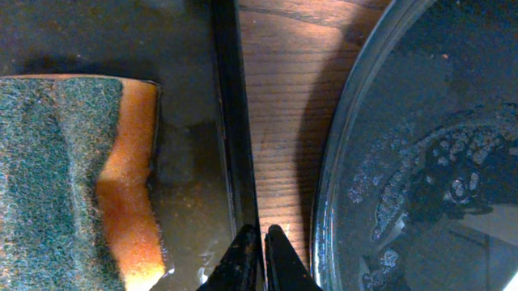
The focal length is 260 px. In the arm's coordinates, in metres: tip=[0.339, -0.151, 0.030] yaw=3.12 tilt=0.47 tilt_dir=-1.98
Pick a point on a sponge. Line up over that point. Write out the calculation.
Sponge: pixel (79, 242)
Where the gripper would land: (245, 212)
Gap right in the picture: about -0.066 m
Gap up in the picture: about -0.004 m
Picture right, in the arm's axes = (cos(yaw), sin(yaw)) = (cos(3.12), sin(3.12)) = (-1.000, 0.022)
Picture up, in the arm's axes = (-sin(yaw), cos(yaw)) = (-0.022, -1.000)
Move = gap right * picture right + gap up * picture up = -0.066 * (-1.000, 0.022) + (-0.004) * (-0.022, -1.000) = (0.066, 0.003) m
Target = tip + move = (0.339, -0.151) + (0.066, 0.003) = (0.405, -0.148) m
Distance to move = sqrt(0.066^2 + 0.003^2) = 0.066 m
Lined up before the move (within 0.02 m)? 0.066 >= 0.02, so no
